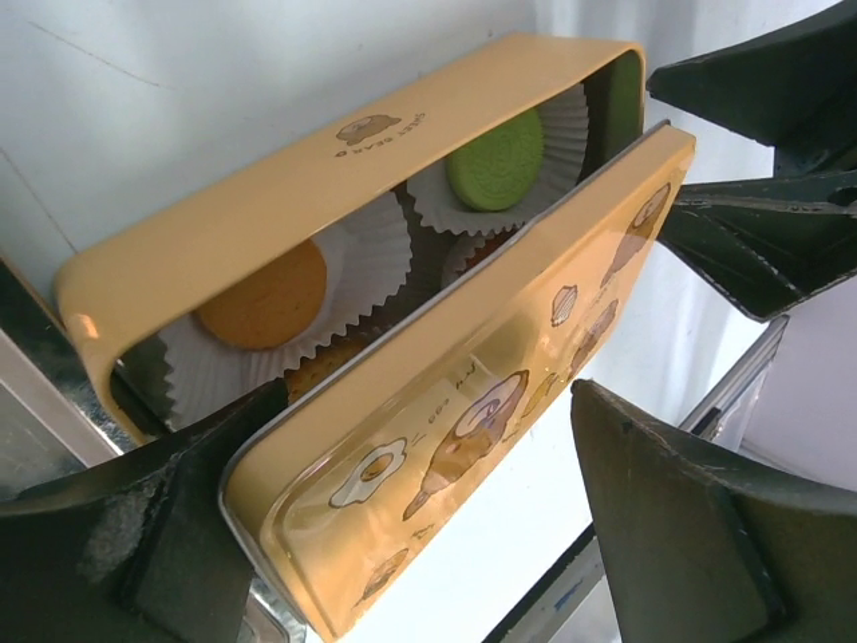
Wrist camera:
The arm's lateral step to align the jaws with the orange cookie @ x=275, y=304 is 5.0 centimeters left.
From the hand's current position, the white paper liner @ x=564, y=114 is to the right.
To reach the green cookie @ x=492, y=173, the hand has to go right.
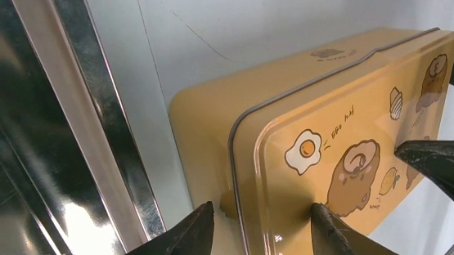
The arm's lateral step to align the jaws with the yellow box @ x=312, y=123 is 2.0 centimeters right.
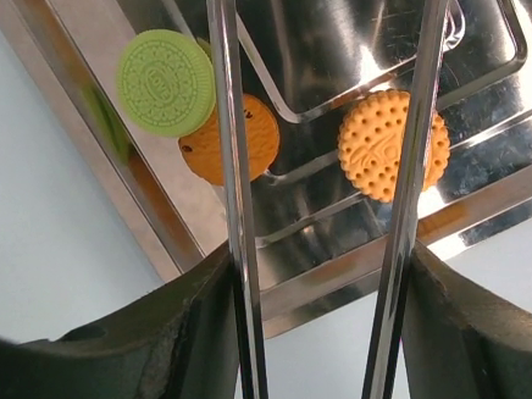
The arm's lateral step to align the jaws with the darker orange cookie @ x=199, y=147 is 5.4 centimeters left.
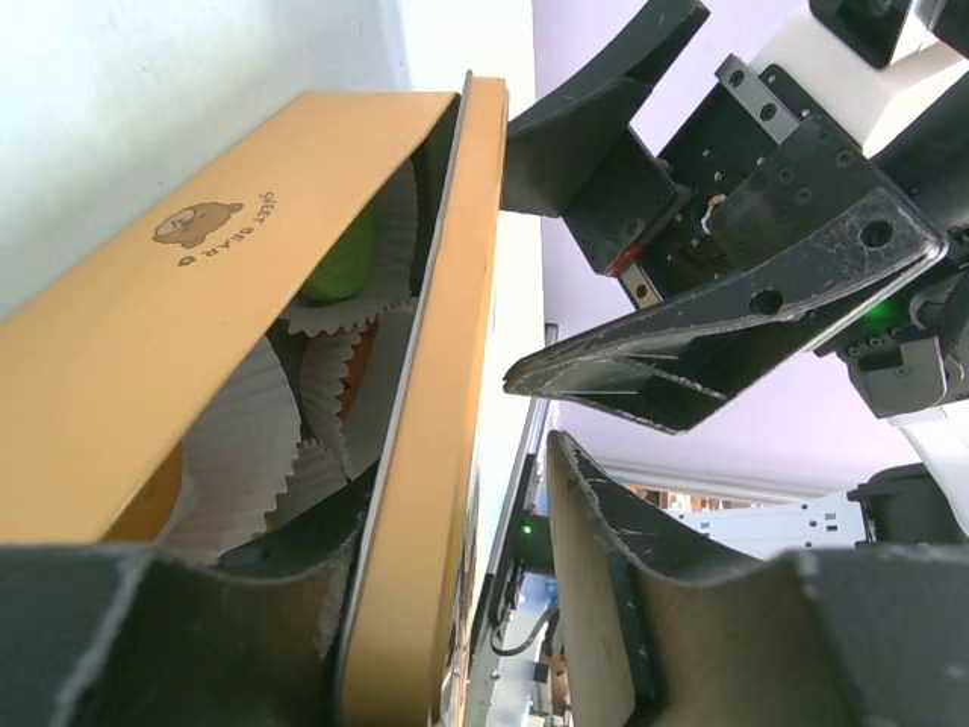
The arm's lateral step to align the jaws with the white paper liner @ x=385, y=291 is 3.6 centimeters left.
